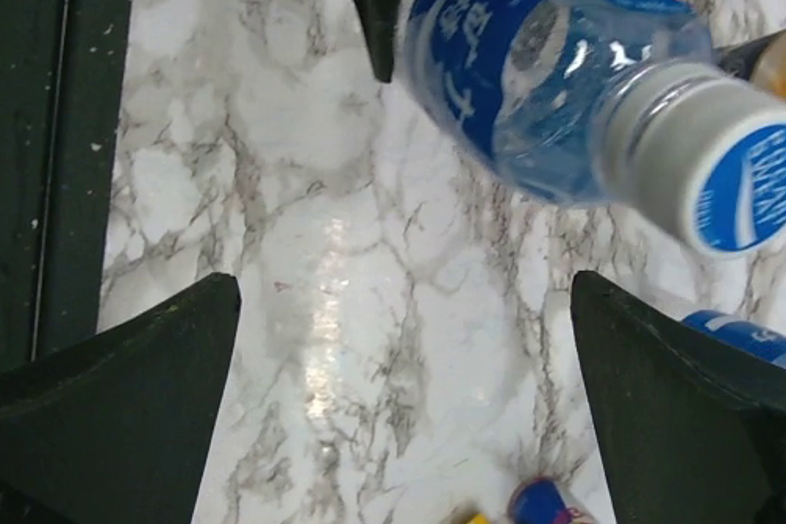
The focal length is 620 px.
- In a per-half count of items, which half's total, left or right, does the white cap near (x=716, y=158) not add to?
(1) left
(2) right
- 1
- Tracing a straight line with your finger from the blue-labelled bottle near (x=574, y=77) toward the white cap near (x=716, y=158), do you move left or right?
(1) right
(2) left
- 1
